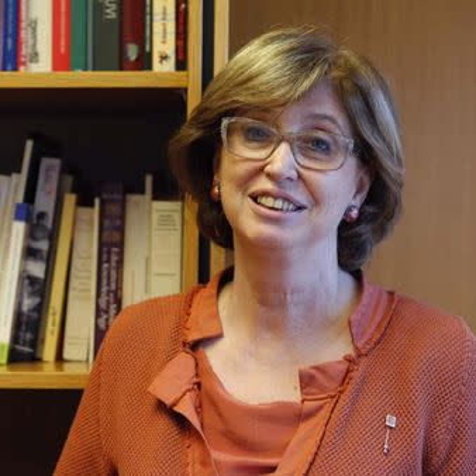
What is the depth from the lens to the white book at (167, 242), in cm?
134.3
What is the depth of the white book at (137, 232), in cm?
136.0
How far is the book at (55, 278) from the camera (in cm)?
137.1
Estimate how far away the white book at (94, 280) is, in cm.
136.0
